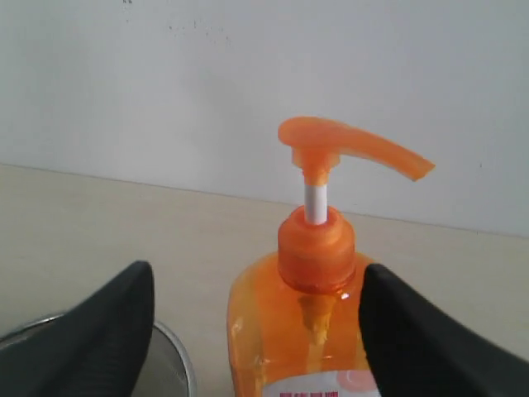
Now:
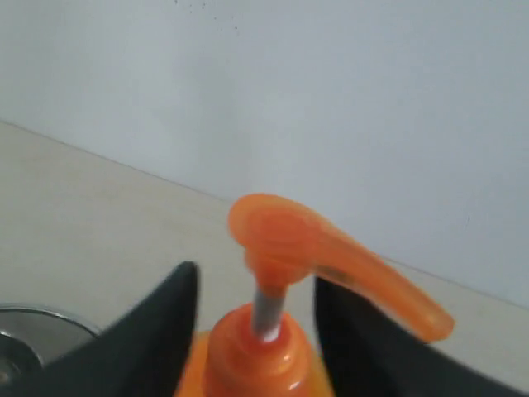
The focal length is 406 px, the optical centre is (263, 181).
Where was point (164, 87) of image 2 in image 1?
[174, 106]
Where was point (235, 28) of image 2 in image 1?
[225, 37]
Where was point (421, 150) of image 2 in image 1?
[419, 109]
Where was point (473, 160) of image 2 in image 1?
[470, 108]
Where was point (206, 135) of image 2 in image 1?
[219, 142]
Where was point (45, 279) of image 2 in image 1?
hidden
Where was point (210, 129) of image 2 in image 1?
[222, 135]
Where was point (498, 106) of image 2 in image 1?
[480, 51]
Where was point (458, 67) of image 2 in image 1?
[433, 24]
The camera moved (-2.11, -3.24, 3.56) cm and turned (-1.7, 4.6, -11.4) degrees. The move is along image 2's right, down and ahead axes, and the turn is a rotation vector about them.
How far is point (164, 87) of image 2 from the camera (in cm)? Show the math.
Same point in image 1: (174, 106)
Lens distortion: small
Corrected for the turn = (174, 106) rotated by (1.7, -4.6, 11.4) degrees = (157, 72)
Parallax in y = 72 - 87 = -15 px
Pixels from centre = 72 - 181 = -109 px
Depth = (focal length * move down - pixels from centre * move ahead) / parallax = (406 * (-3.24) - (-109) * 3.56) / (-15) = (-1315.44 - (-388.04)) / (-15) = -927.4 / (-15) = 61.8 cm
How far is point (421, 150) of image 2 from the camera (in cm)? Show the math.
Same point in image 1: (419, 109)
Lens distortion: small
Corrected for the turn = (419, 109) rotated by (1.7, -4.6, 11.4) degrees = (395, 127)
Parallax in x = 395 - 421 = -26 px
Pixels from centre = 395 - 263 = 132 px
Depth = (focal length * move right - pixels from centre * move ahead) / parallax = (406 * (-2.11) - 132 * 3.56) / (-26) = (-856.66 - 469.92) / (-26) = -1326.58 / (-26) = 51.0 cm
